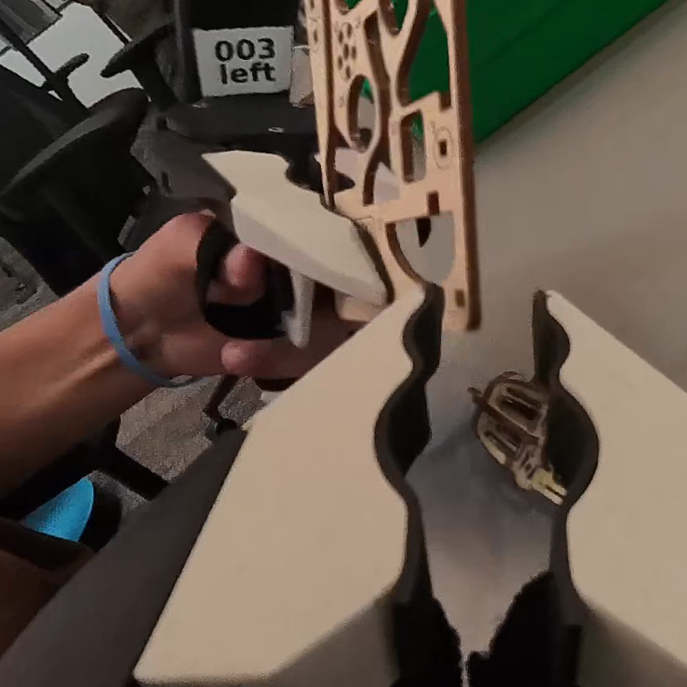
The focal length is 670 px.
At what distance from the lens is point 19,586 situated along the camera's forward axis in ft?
1.251

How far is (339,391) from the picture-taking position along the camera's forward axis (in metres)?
0.105

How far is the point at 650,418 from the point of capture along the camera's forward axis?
88 mm

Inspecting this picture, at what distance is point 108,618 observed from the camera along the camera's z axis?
0.076m

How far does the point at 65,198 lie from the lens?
1.189m

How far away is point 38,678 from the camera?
0.232 feet

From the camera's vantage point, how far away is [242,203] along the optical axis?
8.77 inches
